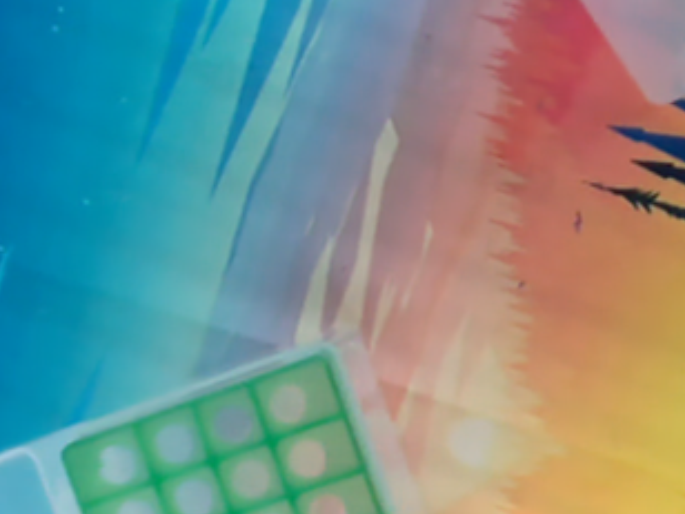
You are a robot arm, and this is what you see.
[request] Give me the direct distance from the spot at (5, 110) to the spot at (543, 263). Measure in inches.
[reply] 9.3 in
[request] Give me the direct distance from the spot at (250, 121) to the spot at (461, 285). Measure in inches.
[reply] 4.4 in
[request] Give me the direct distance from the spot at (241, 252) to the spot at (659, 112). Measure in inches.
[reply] 7.2 in
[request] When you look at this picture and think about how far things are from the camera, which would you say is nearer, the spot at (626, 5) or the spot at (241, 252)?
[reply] the spot at (626, 5)
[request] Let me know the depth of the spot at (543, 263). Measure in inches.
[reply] 16.4 in
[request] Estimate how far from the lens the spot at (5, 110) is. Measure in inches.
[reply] 17.0 in
